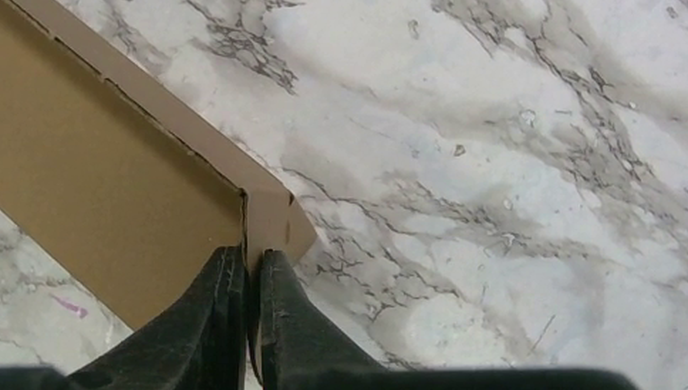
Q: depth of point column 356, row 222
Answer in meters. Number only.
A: 0.362
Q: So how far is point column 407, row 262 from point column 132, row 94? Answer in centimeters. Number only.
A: 21.6
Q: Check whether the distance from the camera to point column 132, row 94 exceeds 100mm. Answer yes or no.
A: yes
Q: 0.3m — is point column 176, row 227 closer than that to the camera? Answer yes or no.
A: yes
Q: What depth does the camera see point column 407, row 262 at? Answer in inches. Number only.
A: 14.2
